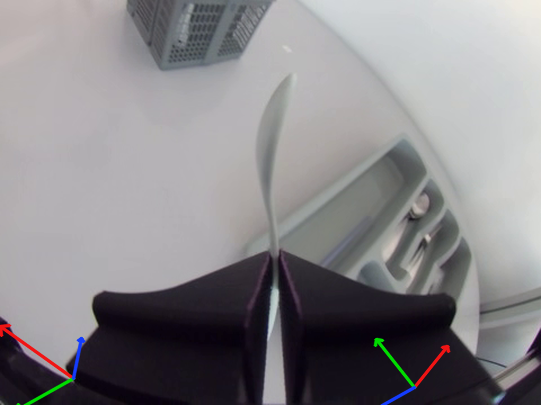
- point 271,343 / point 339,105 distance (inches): 15.8
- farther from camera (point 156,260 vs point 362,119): point 362,119
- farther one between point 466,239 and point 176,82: point 466,239
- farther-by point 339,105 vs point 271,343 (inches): 8.1
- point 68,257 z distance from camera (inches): 6.9
